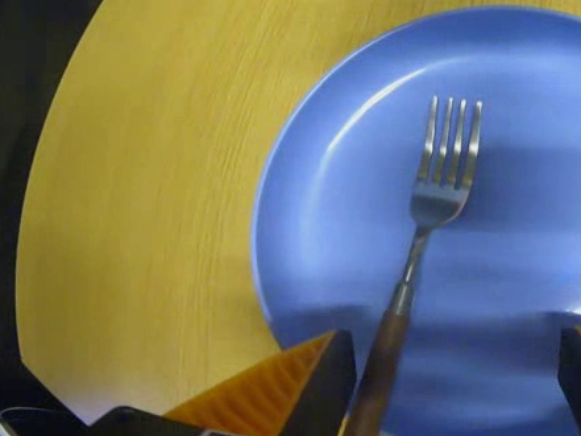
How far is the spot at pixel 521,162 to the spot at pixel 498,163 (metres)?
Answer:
0.009
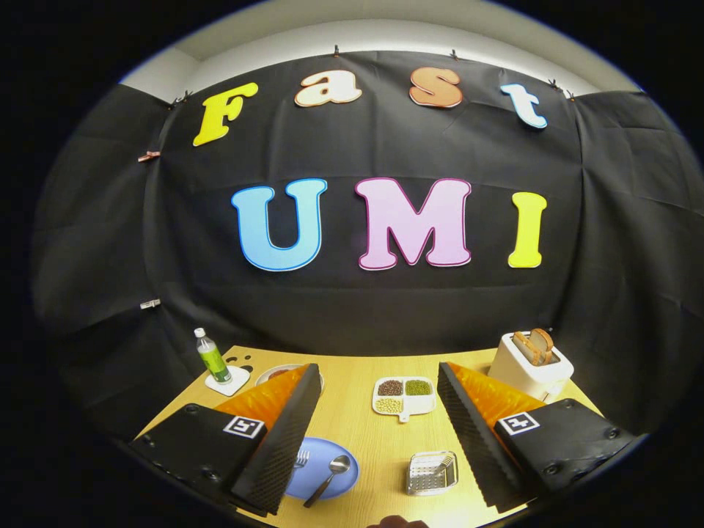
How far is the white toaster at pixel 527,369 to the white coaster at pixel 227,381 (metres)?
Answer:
0.767
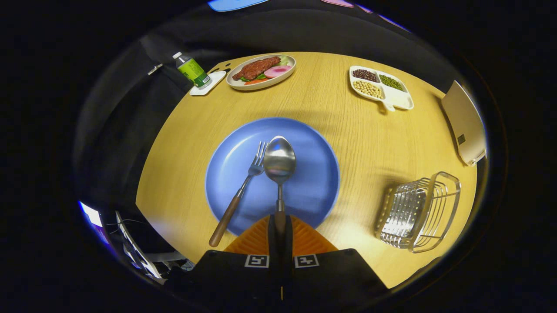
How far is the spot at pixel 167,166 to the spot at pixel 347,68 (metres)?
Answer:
0.566
